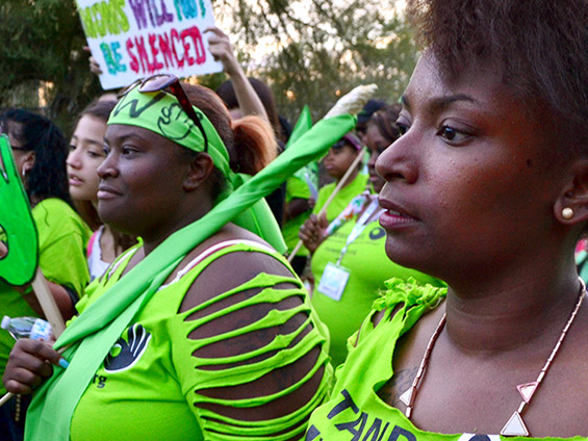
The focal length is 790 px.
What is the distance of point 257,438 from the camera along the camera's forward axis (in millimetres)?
1919

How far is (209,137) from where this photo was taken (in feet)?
7.69

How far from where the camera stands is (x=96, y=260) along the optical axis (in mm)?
4192

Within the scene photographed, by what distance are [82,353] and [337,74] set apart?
31.7 ft

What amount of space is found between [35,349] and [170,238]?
0.49 metres

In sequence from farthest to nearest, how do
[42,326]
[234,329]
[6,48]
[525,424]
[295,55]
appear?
1. [295,55]
2. [6,48]
3. [42,326]
4. [234,329]
5. [525,424]

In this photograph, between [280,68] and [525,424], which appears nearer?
[525,424]

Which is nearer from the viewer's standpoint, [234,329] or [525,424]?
[525,424]

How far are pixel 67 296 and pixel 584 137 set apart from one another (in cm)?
280

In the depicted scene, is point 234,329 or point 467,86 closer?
point 467,86

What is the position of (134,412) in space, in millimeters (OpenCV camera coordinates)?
(-398, 480, 1951)

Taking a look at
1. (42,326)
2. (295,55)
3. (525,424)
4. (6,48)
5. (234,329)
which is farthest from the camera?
(295,55)

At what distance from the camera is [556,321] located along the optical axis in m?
1.31

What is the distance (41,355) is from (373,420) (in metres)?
1.17

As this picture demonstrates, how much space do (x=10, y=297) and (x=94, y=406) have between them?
6.59ft

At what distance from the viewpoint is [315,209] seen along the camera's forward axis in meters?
5.87

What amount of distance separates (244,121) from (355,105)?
67 centimetres

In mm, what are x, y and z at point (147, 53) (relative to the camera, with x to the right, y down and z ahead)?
(-855, -971, 4624)

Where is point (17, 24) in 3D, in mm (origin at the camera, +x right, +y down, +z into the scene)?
(-3108, -2200, 8881)

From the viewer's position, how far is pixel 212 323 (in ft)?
6.30

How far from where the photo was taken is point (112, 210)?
2.25m

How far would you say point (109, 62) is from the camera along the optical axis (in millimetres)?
4806

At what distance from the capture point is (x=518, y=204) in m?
1.22
